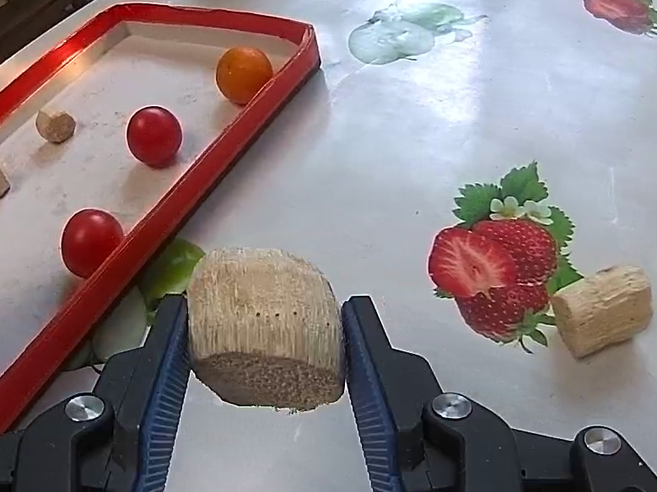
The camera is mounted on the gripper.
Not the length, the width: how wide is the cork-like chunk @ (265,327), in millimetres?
I'd estimate 33 millimetres.
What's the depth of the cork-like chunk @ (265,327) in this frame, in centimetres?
The depth is 10.1 centimetres.
